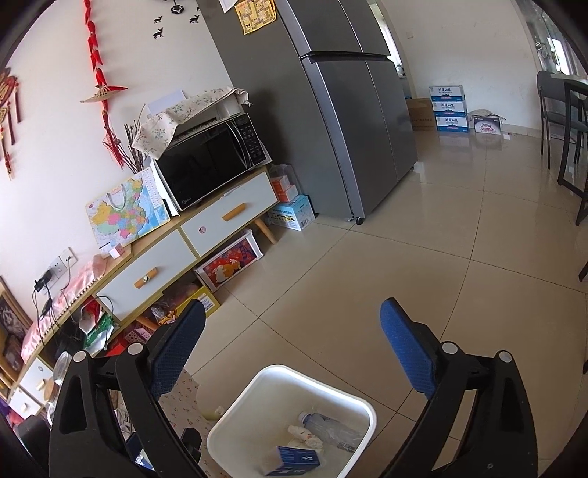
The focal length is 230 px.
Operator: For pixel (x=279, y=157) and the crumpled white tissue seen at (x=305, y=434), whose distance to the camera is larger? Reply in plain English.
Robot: Pixel (x=279, y=157) is the farther one.
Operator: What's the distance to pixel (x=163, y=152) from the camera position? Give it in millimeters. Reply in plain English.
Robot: Close to 679 mm.
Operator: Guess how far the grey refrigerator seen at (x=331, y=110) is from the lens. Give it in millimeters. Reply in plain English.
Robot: 792 mm, roughly.
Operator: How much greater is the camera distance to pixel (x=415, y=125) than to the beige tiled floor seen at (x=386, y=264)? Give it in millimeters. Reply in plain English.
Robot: It's 1378 mm farther away.
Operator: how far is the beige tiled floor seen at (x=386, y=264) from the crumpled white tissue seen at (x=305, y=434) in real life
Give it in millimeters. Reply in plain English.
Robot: roughly 655 mm
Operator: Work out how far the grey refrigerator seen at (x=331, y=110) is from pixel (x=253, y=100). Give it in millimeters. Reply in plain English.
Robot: About 494 mm, straight-line.
